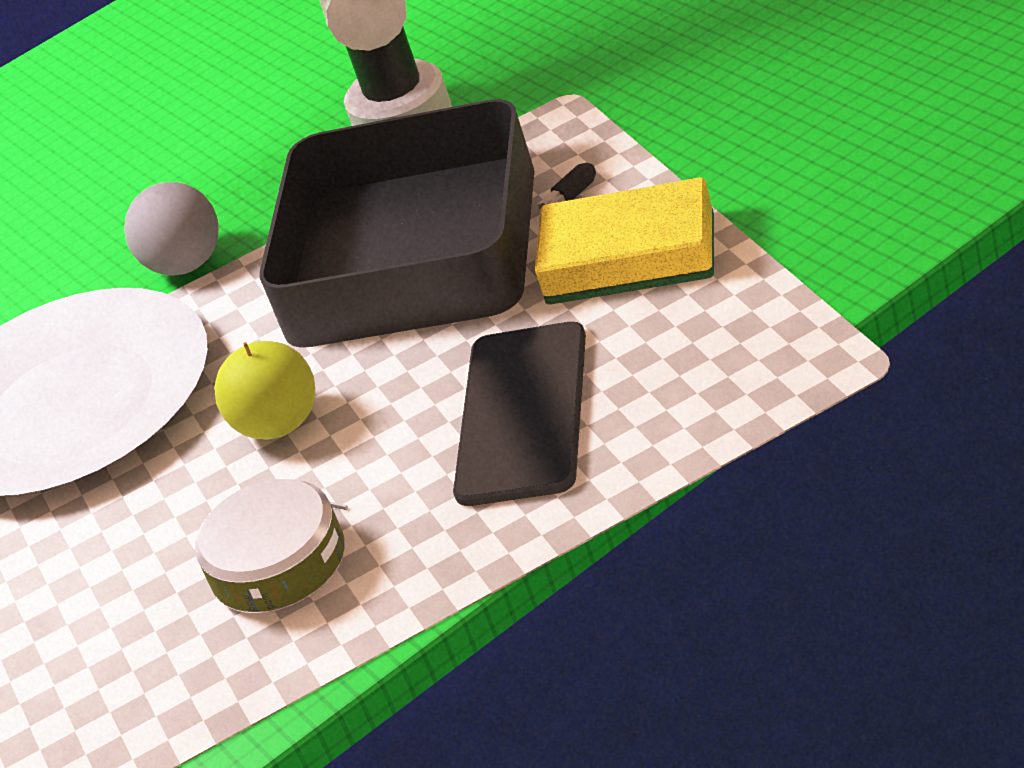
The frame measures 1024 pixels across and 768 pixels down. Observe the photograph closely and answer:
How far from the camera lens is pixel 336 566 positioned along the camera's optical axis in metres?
1.30

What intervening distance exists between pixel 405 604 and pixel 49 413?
0.35m

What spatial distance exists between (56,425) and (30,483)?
7.1 cm

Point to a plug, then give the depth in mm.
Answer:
(570, 184), 1530 mm

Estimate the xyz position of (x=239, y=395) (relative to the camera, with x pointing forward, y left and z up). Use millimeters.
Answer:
(1386, 170, -7)

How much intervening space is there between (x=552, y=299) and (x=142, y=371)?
0.947 feet

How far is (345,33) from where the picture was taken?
1586mm

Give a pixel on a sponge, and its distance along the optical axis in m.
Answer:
[625,241], 1.434 m

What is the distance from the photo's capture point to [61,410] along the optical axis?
1500mm

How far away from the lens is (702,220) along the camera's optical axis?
1.43m

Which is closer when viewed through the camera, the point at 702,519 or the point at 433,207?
the point at 433,207

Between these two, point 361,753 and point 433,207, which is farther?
point 361,753

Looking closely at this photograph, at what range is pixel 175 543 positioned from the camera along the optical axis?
1369 millimetres

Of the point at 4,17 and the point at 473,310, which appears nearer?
the point at 473,310

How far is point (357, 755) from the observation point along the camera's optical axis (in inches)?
98.31

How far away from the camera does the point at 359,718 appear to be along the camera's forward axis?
1.24 meters

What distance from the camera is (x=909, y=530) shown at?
8.329 ft

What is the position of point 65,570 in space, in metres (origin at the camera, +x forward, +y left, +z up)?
(1.377, 0.278, -0.116)

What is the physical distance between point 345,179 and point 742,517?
1.13m
